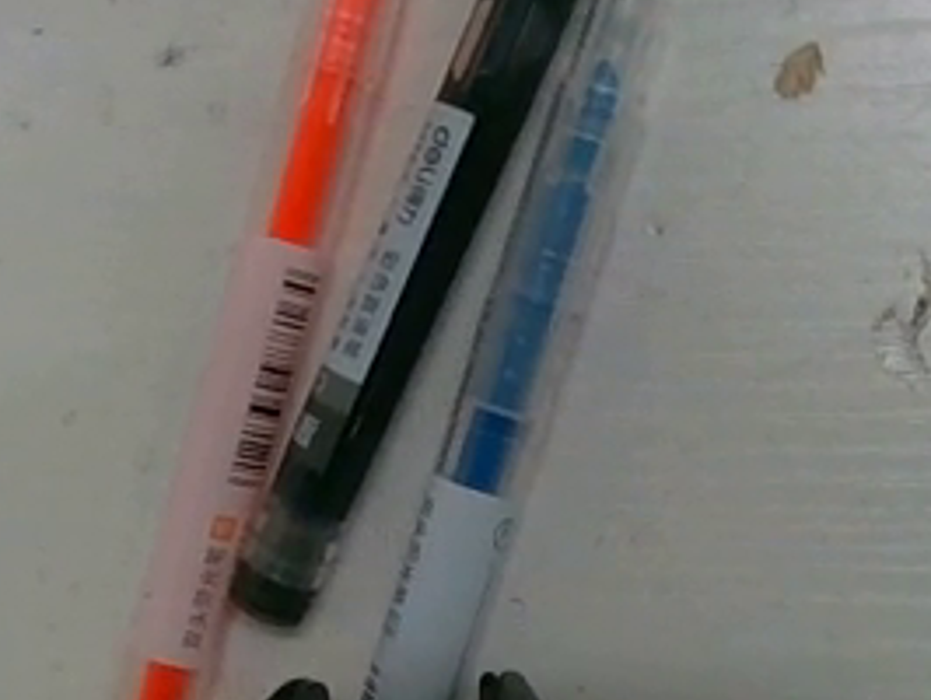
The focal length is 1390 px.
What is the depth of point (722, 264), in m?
0.142
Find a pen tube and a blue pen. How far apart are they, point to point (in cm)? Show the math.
Pen tube: pixel (281, 271), depth ≈ 15.0 cm
Blue pen: pixel (561, 229), depth ≈ 14.3 cm
Difference in the image plane ≈ 3.0 cm
Depth difference = 15.0 - 14.3 = 0.7 cm
Distance = sqrt(difference in the image plane^2 + depth difference^2) = sqrt(3.0^2 + 0.7^2) = 3.1 cm
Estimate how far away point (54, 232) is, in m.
0.163
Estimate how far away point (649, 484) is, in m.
0.145
